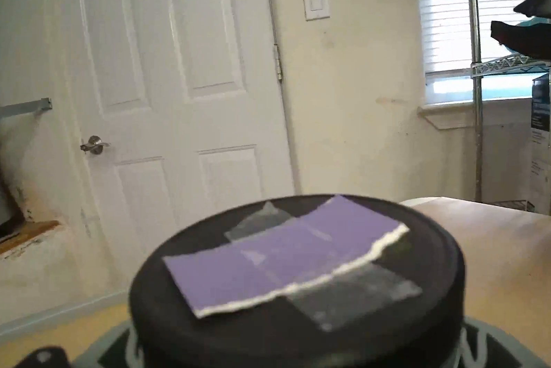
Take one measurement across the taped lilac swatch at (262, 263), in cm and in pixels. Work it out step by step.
Physical size ≈ 5.1 cm
Edges: (181, 293), (390, 217)
Size in the image = √((390 - 181)² + (293 - 217)²) = 222 px
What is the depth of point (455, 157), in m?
0.976
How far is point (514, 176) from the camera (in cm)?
90.8
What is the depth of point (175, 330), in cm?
5.3
